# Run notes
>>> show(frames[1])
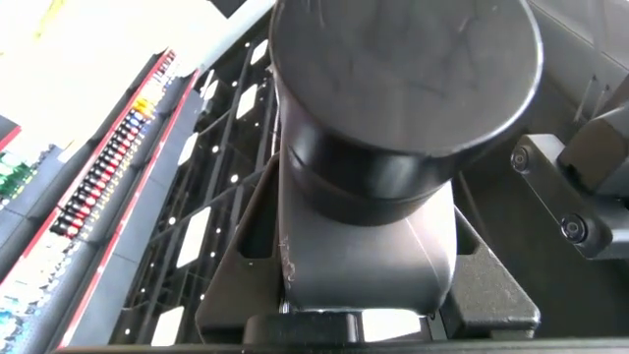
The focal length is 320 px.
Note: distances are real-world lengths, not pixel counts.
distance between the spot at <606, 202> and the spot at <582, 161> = 2.8 centimetres
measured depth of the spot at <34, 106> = 74.8 centimetres
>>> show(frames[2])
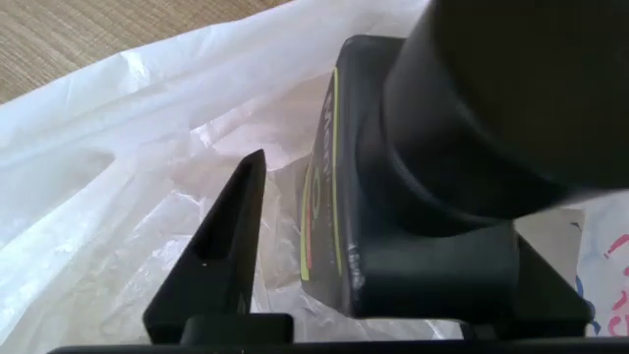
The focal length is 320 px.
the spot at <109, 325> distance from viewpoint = 11.8 centimetres
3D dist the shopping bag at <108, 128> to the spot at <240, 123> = 5.3 centimetres
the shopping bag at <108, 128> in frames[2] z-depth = 12.7 centimetres
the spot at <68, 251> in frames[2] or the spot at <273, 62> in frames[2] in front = The spot at <68, 251> in frames[2]
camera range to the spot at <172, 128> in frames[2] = 13.2 centimetres
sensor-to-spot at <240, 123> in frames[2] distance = 13.5 centimetres
